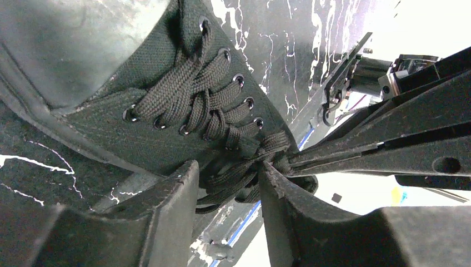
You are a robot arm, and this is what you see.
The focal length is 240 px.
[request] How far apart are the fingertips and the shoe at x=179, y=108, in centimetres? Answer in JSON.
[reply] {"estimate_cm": 5.7}
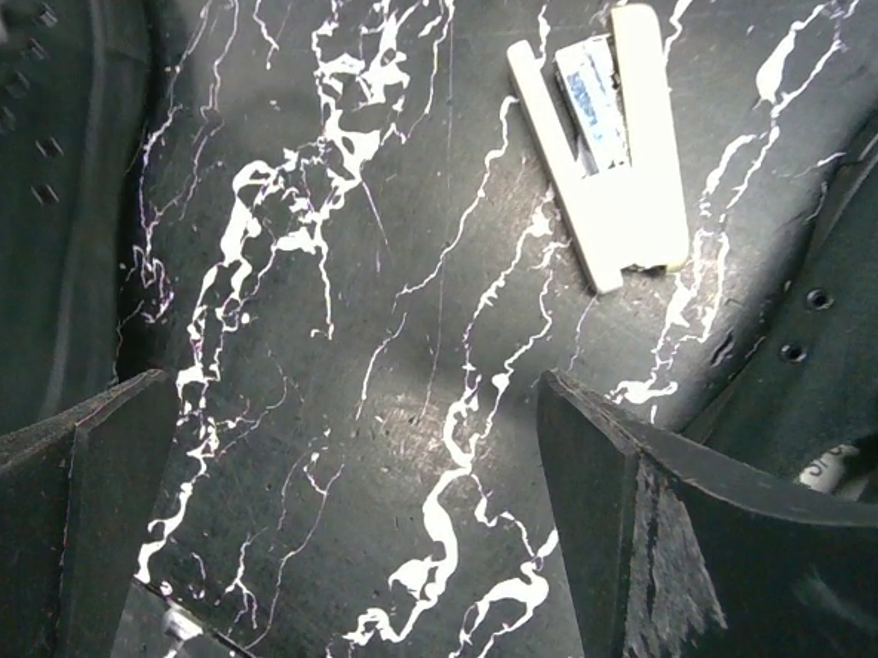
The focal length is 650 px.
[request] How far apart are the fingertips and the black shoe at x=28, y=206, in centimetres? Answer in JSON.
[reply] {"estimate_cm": 20.6}
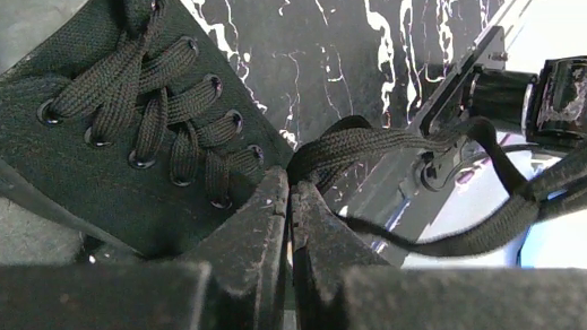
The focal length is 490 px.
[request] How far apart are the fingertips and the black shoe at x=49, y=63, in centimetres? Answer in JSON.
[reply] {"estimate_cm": 7.7}
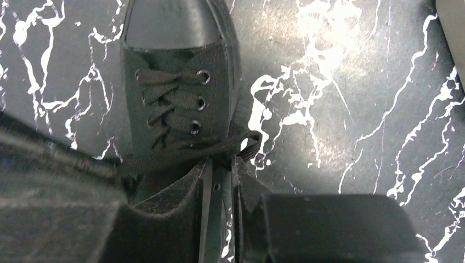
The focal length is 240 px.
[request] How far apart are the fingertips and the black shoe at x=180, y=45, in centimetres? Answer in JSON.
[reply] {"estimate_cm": 7.8}
